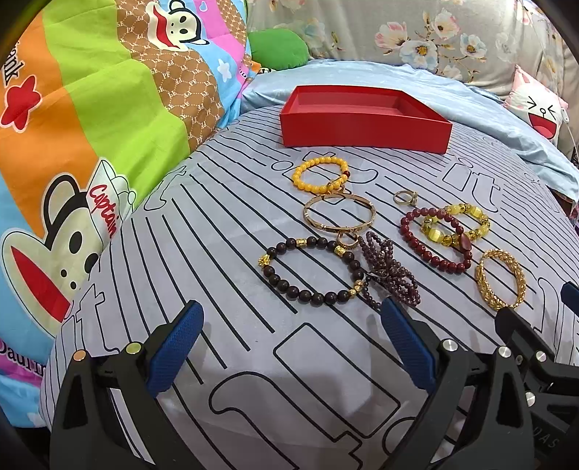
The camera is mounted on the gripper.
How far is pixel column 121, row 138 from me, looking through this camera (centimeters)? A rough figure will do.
It's roughly 23 centimeters from the lens.

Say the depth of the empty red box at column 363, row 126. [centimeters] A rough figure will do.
Close to 25 centimeters.

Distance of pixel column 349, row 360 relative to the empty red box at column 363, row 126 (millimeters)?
It comes to 262 millimeters.

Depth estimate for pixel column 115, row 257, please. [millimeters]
About 179 millimeters from the camera.

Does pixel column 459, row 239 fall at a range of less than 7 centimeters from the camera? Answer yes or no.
no

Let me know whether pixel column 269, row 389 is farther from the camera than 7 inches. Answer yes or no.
no

